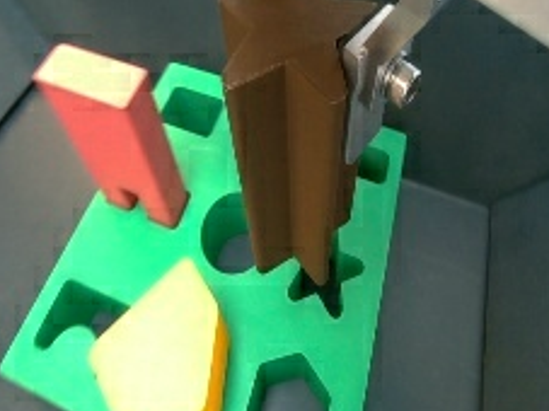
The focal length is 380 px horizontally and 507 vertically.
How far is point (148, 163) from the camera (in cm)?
24.1
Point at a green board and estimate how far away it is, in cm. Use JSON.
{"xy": [276, 332], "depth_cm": 25.2}
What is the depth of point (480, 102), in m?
0.304
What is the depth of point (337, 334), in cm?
25.1
